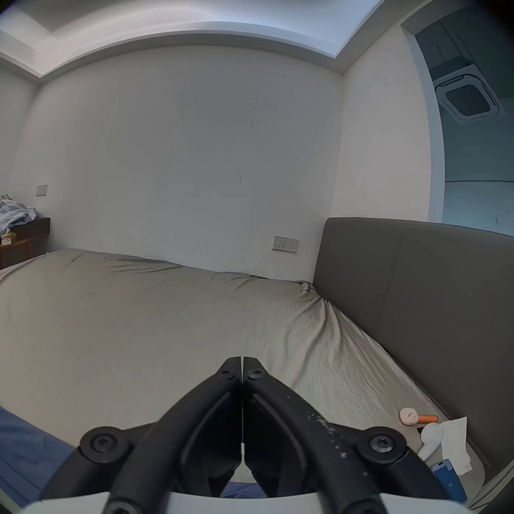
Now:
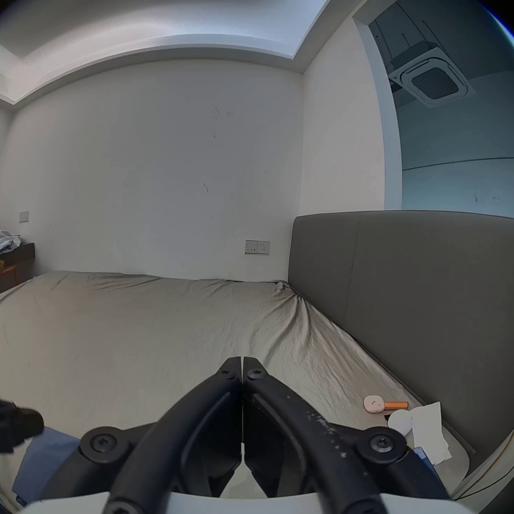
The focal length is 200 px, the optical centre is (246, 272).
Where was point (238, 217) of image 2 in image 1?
[269, 211]
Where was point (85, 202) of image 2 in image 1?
[108, 180]
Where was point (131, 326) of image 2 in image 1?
[153, 315]
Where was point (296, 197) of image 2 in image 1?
[329, 198]
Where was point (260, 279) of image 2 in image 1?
[285, 278]
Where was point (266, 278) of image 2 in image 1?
[291, 278]
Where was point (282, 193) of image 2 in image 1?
[315, 192]
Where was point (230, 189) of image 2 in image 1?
[263, 182]
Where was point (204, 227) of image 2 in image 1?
[233, 218]
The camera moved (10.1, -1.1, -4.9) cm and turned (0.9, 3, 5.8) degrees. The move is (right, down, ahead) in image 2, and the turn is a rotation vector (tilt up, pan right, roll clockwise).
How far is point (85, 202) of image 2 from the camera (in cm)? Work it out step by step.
In image 1: (108, 180)
Lens distortion: too large to triangulate
Depth by eye ≈ 114.7 cm
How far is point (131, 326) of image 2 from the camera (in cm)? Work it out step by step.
In image 1: (153, 315)
Lens distortion: too large to triangulate
Depth by eye ≈ 67.4 cm
